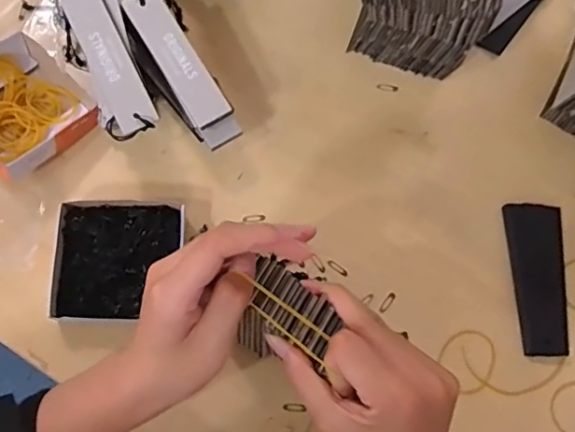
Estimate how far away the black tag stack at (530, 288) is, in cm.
45.7
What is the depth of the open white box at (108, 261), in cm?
45.7
